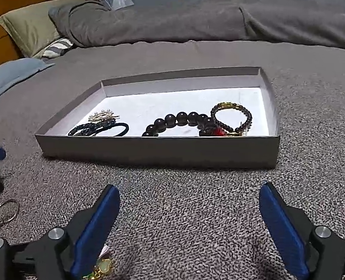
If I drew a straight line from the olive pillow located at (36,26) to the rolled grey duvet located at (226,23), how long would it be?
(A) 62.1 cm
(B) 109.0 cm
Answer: B
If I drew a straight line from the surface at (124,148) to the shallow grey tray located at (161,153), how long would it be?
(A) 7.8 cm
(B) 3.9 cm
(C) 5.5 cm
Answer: B
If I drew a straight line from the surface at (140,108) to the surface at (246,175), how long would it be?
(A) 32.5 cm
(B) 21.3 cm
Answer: B
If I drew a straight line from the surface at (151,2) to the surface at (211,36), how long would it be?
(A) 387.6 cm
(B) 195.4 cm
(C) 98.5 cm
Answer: B
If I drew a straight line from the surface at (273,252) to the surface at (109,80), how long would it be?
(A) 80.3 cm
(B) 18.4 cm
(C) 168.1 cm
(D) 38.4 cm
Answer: D
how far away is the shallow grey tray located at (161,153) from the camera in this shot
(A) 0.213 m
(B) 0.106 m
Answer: A
